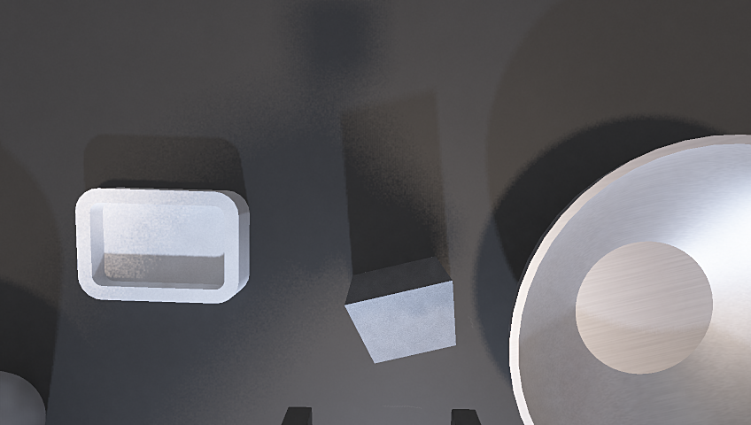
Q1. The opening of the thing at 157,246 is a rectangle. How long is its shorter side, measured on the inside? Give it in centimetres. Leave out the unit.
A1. 4.2

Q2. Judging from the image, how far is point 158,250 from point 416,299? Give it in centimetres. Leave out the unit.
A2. 13.6

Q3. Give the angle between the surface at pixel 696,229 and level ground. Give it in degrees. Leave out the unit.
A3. 32

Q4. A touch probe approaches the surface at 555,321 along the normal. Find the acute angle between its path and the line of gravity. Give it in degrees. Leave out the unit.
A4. 34

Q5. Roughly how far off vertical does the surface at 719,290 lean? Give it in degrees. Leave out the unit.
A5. 59

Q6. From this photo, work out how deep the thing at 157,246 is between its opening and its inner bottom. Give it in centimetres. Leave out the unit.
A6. 0.9

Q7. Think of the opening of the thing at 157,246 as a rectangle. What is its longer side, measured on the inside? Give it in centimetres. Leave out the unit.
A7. 6.6

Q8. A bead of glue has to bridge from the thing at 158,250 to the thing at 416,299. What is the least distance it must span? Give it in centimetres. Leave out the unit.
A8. 5.5

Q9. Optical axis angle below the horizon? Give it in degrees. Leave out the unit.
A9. 85

